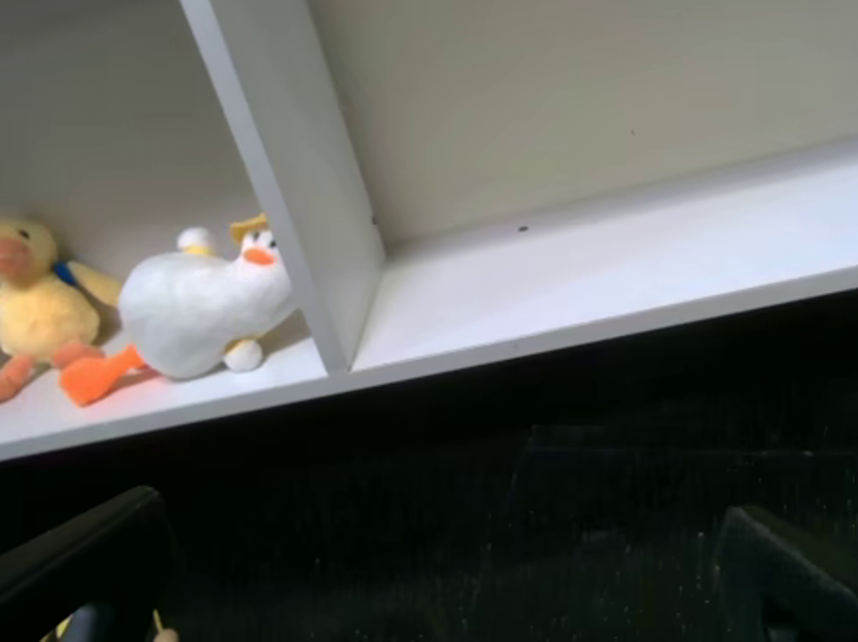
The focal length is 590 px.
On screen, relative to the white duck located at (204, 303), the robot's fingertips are lower.
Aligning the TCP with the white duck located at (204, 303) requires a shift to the left.
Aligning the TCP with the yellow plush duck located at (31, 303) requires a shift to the left.
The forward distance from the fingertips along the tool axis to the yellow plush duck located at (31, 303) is 11.5 inches.
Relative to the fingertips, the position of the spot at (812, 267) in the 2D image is higher.
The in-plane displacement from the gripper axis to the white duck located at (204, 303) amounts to 5.7 inches to the left and 2.9 inches down.
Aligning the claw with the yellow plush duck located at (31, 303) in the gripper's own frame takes 11.9 inches to the left and 4.3 inches down.
